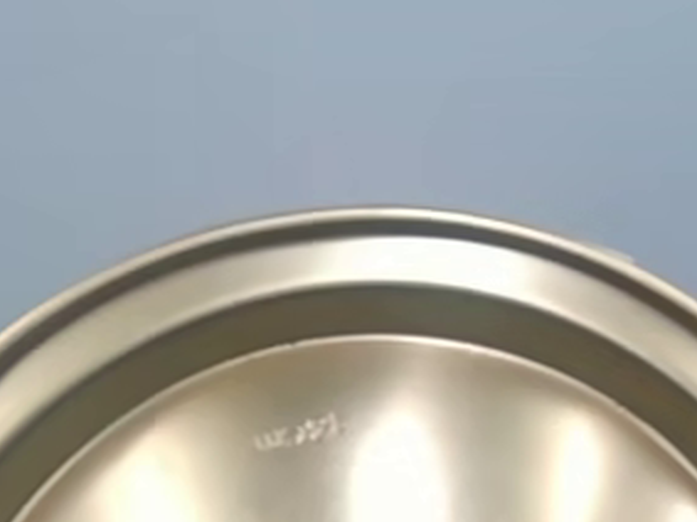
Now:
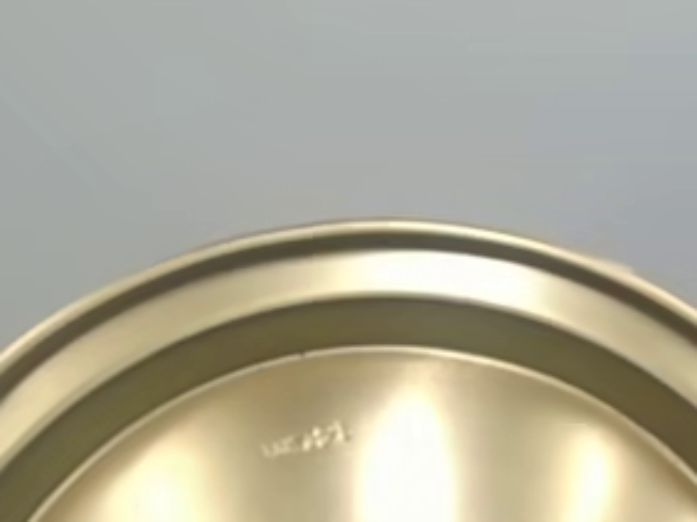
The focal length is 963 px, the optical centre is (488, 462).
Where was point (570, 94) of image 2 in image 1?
out of view
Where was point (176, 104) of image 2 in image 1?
out of view
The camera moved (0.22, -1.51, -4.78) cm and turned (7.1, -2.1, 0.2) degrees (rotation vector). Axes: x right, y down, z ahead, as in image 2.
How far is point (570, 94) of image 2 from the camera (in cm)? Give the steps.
In image 1: out of view, so can't triangulate
Depth by eye: about 35.8 cm
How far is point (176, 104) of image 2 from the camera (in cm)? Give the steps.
In image 1: out of view, so can't triangulate
Depth by eye: about 34.3 cm
